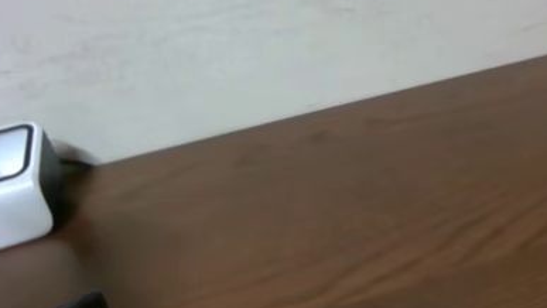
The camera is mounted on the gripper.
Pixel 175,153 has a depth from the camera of 0.590 metres.
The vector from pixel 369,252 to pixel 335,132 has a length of 0.217 metres.
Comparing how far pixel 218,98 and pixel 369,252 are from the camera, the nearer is pixel 369,252.
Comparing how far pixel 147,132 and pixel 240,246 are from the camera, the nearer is pixel 240,246.
